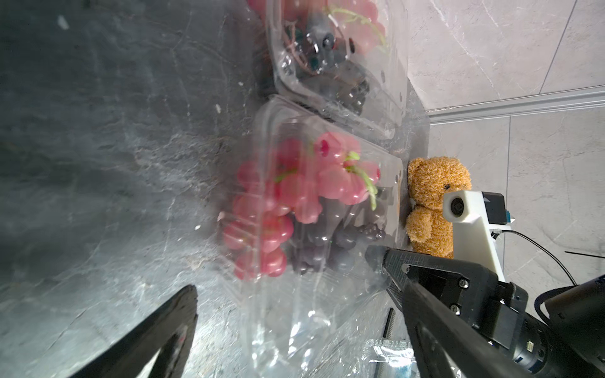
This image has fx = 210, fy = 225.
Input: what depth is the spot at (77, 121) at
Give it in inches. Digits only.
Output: 3.7
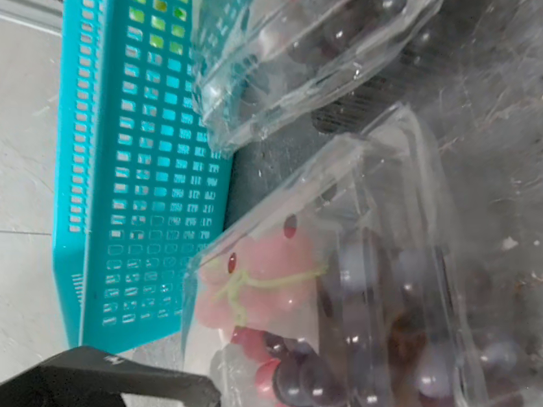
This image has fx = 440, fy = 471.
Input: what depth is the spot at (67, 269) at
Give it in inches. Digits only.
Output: 21.5
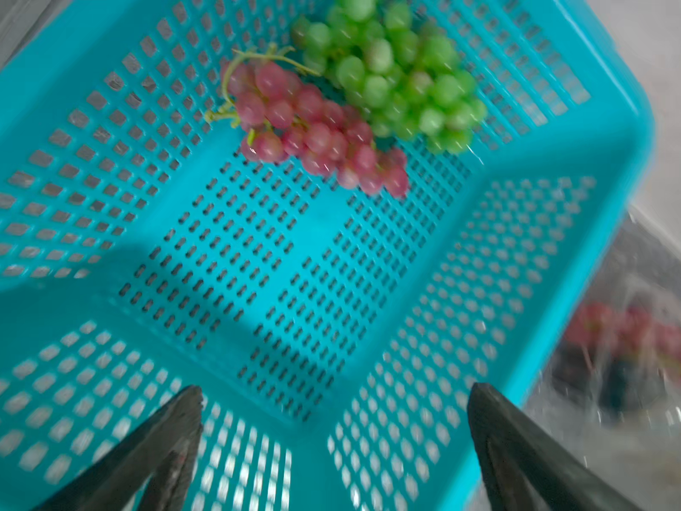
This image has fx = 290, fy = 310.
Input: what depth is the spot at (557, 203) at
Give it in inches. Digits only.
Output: 7.9
